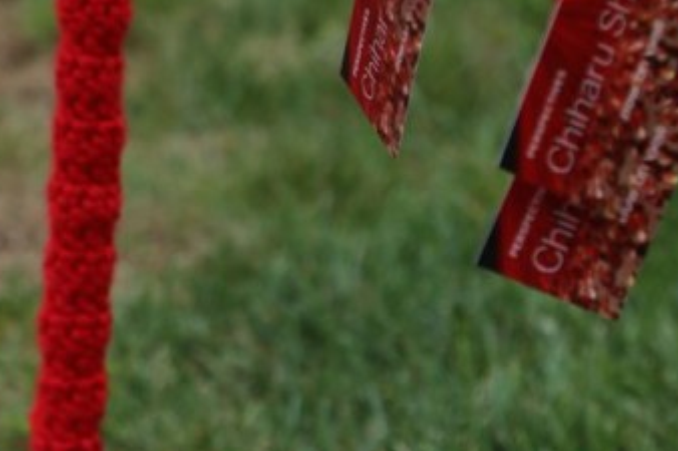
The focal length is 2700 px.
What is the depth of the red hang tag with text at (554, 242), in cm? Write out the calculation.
Edge pixels: (492, 225), (637, 277)
True span ≈ 7.8 cm
Span in the image = √((637 − 492)² + (277 − 225)²) = 154 px
Depth = focal length × true span ÷ span in the image = 2700 × 7.8 ÷ 154 = 136.8 cm
